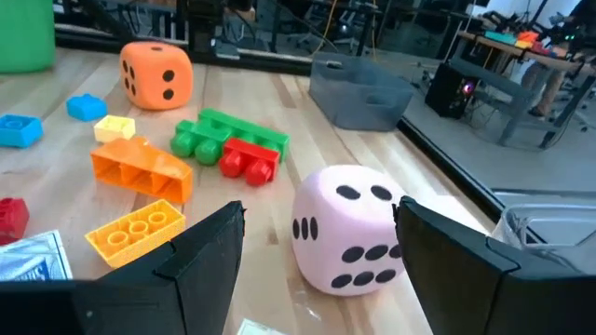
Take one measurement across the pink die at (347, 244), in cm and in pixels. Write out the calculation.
Actual size ~ 10.5 cm
Opposite edges: (347, 296), (349, 165)
Size in pixels = sqrt((349 - 347)**2 + (296 - 165)**2) = 131 px
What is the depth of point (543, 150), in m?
3.16
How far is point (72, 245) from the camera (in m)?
0.23
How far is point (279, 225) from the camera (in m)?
0.30
